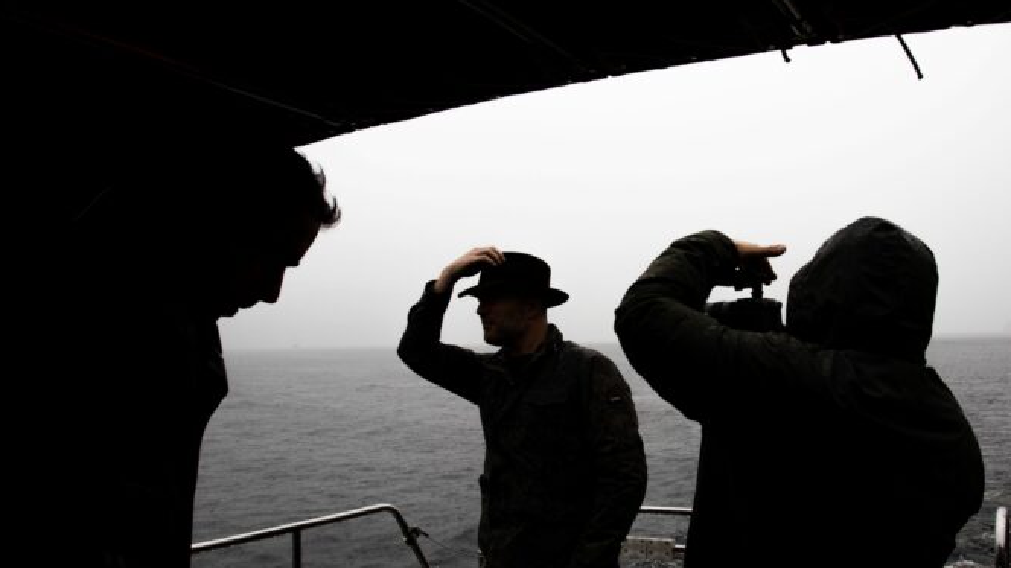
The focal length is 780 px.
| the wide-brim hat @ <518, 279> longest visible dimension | 0.35 meters. |
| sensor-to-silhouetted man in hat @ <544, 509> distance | 2.34 meters. |
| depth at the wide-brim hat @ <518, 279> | 2.61 meters. |
